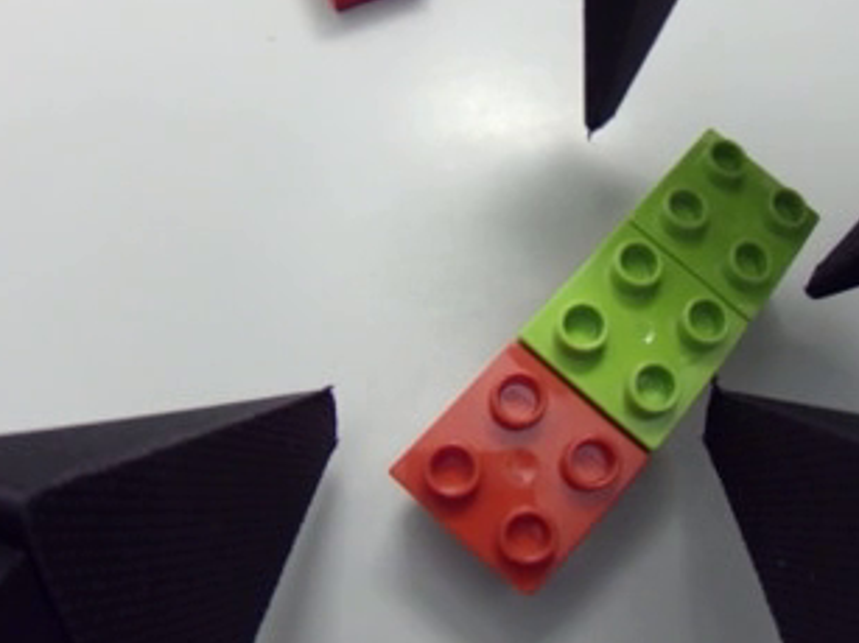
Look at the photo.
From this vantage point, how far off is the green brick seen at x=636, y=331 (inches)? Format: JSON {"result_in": 4.3}
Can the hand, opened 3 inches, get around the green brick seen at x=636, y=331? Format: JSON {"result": true}
